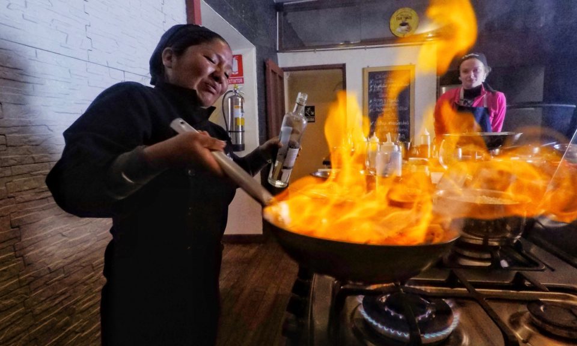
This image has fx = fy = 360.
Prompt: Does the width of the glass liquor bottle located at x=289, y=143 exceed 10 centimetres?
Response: no

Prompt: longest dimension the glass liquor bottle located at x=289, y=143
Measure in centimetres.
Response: 29.8 centimetres

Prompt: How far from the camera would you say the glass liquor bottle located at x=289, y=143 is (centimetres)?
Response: 110.8 centimetres

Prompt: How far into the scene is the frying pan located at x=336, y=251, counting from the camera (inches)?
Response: 21.7 inches

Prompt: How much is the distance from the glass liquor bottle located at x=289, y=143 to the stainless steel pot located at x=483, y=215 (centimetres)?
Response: 56.7 centimetres

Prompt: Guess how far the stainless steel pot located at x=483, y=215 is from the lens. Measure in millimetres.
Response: 754 millimetres

